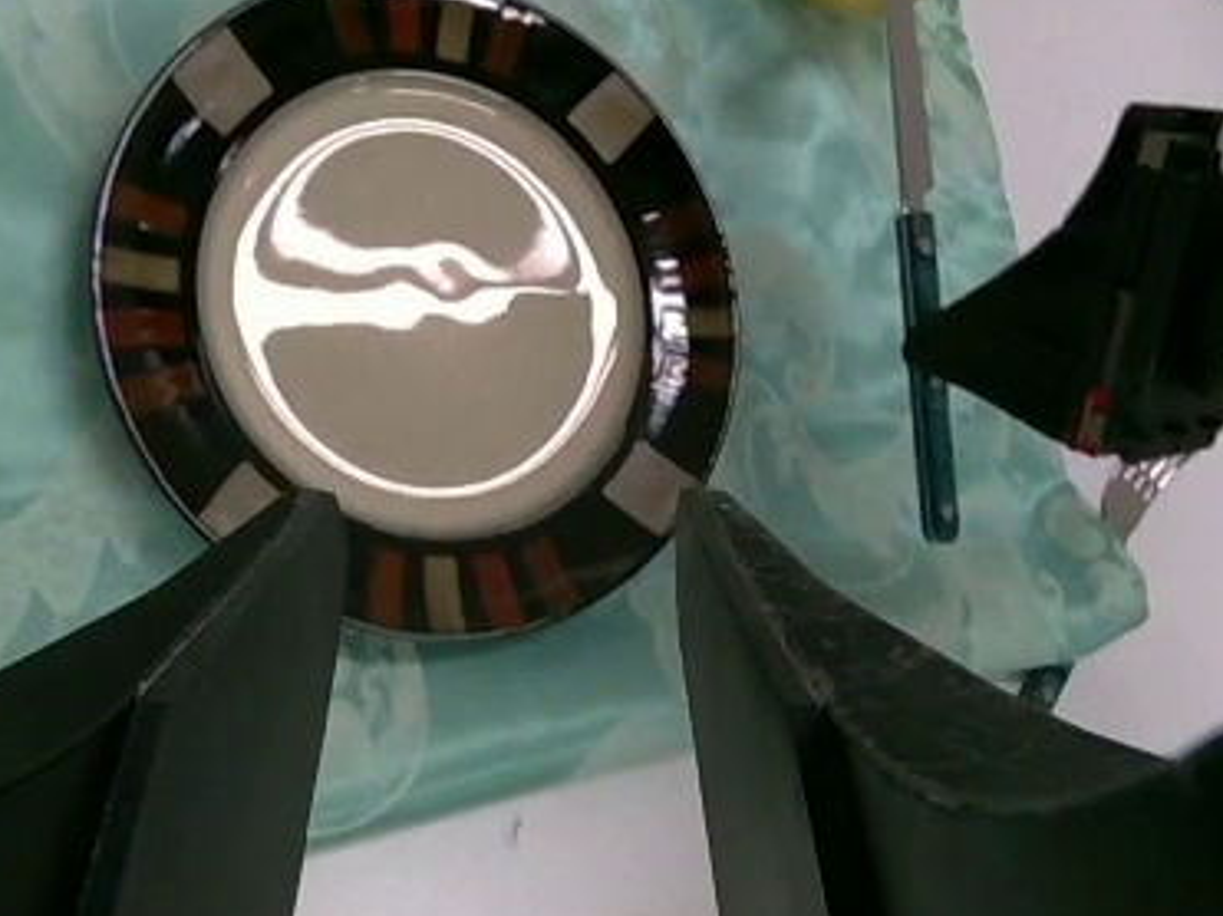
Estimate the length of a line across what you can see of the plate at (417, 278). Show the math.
True size ≈ 22.0 cm
Opposite edges: (127, 130), (710, 465)
Apparent size = sqrt((710 - 127)^2 + (465 - 130)^2) = 672 px
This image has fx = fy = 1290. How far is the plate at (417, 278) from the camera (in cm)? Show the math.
Depth = focal length * true size / apparent size = 1290 * 22.0 / 672 = 42.2 cm
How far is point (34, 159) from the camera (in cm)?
38.9
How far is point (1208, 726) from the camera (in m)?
0.572
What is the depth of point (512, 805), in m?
0.421
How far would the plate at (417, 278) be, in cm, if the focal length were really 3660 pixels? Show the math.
Depth = focal length * true size / apparent size = 3660 * 22.0 / 672 = 119.8 cm
